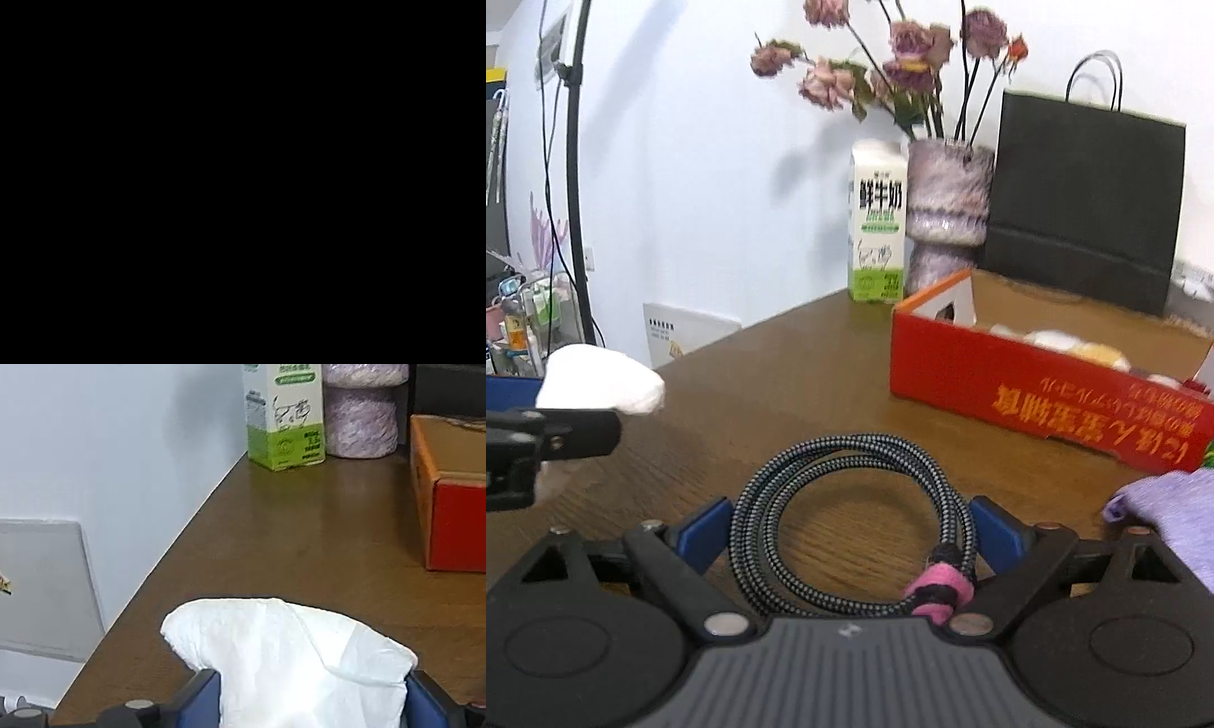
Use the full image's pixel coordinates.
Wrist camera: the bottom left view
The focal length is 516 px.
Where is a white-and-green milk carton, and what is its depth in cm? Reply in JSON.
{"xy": [282, 372], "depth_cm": 56.1}
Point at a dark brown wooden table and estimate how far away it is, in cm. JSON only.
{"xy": [317, 538], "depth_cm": 44.4}
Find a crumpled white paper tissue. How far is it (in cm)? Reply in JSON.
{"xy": [310, 703], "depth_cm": 14.1}
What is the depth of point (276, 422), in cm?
58.4
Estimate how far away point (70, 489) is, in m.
0.86
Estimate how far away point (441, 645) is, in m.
0.31
